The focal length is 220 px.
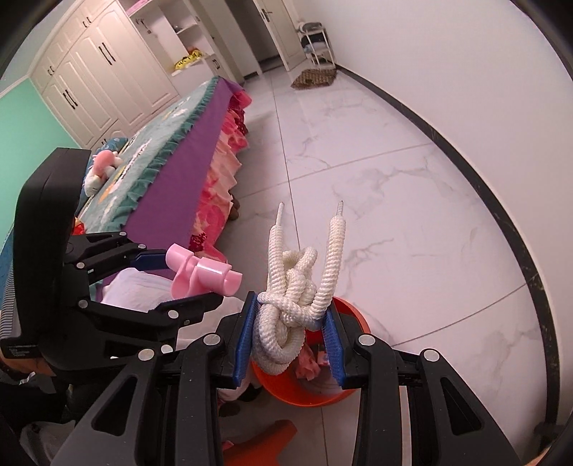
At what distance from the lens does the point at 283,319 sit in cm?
10.5

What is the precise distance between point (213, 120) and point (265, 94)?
4.977ft

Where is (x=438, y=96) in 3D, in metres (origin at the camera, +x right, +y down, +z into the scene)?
(0.666, -0.636, 0.625)

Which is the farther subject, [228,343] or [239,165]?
[239,165]

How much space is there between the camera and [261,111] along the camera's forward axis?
1652 millimetres

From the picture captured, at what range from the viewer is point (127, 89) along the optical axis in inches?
56.14

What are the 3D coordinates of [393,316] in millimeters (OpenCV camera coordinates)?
(310, 212, 561)

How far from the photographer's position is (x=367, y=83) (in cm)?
130.0

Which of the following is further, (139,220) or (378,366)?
(139,220)

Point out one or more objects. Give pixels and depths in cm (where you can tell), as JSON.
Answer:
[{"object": "knotted white rope", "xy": [297, 287]}, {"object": "pink clip", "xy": [201, 272], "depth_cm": 15.3}, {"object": "orange bin", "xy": [344, 391]}]

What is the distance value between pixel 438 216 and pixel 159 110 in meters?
2.535

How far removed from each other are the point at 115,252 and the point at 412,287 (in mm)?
693

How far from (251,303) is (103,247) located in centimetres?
14.9

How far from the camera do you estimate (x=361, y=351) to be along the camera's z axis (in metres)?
0.071

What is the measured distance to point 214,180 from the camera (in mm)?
734

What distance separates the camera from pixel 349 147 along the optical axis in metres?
0.996

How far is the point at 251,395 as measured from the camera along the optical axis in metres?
0.541

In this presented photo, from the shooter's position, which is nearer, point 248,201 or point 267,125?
point 248,201
